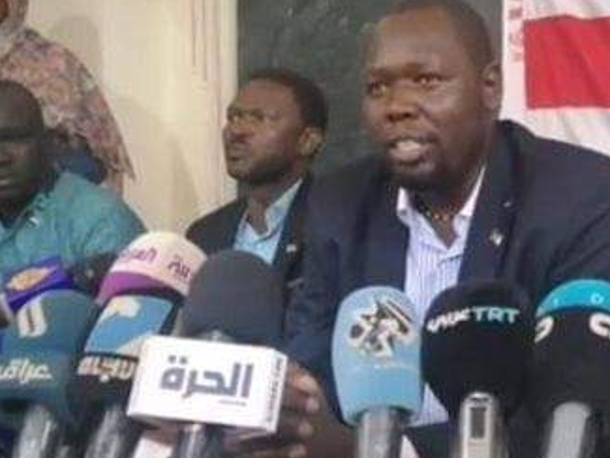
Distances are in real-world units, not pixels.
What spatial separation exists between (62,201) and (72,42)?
3.41ft

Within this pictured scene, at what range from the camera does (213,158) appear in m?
3.46

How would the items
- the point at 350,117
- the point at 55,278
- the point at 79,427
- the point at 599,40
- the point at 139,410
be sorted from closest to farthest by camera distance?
the point at 139,410, the point at 79,427, the point at 55,278, the point at 599,40, the point at 350,117

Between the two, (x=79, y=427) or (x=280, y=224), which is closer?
(x=79, y=427)

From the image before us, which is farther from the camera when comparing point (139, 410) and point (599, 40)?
point (599, 40)

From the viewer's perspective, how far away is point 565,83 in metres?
2.54

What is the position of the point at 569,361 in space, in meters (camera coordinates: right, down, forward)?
(0.22, 0.11, 1.14)

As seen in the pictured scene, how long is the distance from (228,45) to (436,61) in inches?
74.3

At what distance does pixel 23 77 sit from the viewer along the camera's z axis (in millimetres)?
3109

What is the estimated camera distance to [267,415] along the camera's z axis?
114 cm

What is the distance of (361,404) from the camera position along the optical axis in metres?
1.17

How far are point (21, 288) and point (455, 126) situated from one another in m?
0.55

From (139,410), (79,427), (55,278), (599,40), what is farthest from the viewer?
(599,40)

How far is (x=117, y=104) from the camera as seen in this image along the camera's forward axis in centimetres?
358

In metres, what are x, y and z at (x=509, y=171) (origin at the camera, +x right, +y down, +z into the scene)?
(0.25, -0.07, 1.65)

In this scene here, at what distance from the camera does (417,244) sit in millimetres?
1686

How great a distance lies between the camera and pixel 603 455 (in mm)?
1199

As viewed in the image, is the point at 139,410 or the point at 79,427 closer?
the point at 139,410

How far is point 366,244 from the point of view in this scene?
1.70m

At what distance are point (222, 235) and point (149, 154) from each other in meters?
0.92

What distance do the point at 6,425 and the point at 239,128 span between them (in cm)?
135

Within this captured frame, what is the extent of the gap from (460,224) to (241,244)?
3.35 ft

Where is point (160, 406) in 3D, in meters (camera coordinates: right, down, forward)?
(-0.12, 0.15, 1.15)
